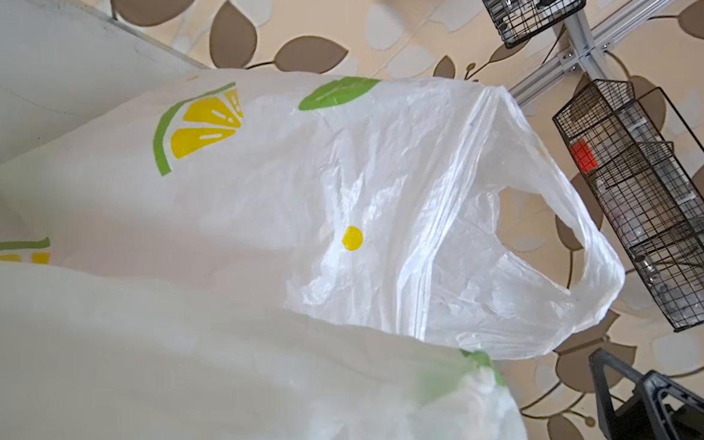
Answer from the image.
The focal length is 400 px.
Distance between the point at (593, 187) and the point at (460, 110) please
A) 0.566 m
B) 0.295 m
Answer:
A) 0.566 m
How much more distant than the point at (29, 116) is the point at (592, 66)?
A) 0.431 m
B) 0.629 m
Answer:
A) 0.431 m
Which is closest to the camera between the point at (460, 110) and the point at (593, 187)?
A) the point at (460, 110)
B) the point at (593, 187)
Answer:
A) the point at (460, 110)
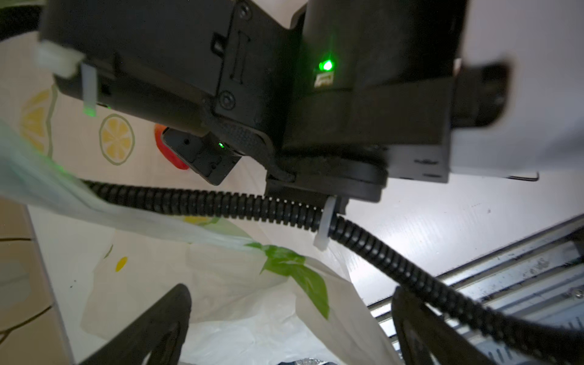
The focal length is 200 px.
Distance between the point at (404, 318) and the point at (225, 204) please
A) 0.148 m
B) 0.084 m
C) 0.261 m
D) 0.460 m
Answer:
B) 0.084 m
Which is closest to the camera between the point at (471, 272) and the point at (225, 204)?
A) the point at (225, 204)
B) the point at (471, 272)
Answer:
A) the point at (225, 204)
